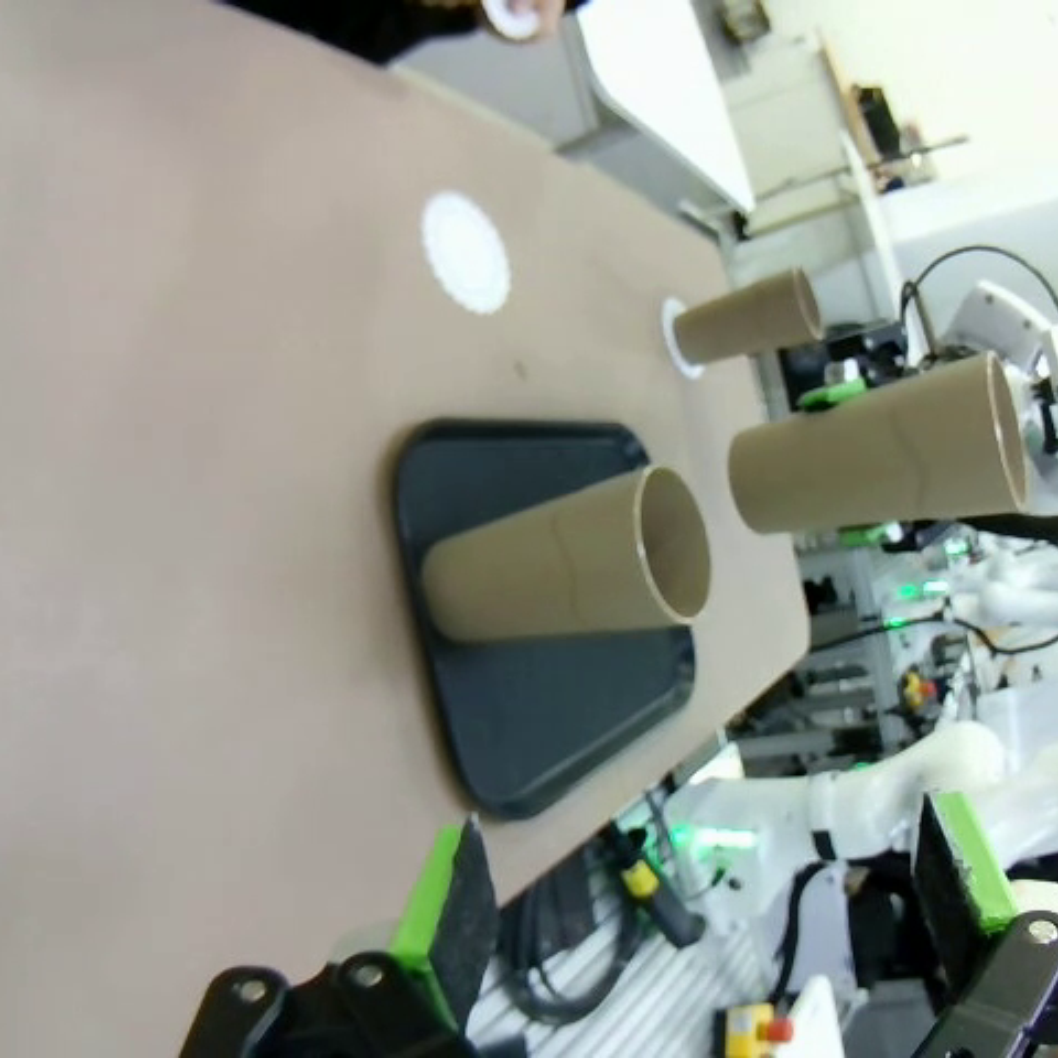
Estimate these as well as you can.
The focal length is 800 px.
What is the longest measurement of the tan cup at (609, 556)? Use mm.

170

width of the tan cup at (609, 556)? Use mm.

71

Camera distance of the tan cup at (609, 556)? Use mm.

392

